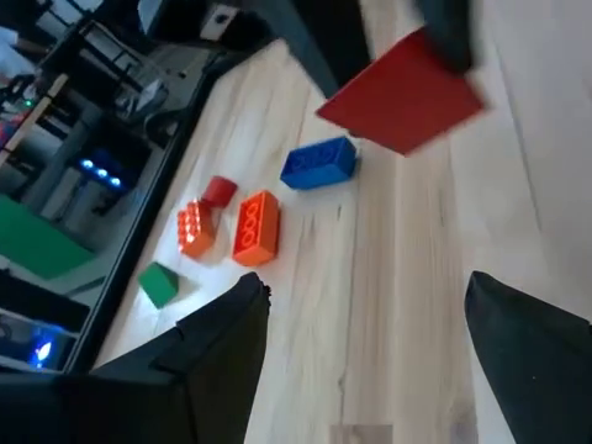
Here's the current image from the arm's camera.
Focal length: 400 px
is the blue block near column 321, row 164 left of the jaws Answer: Yes.
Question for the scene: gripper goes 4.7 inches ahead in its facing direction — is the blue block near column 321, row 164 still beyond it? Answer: Yes.
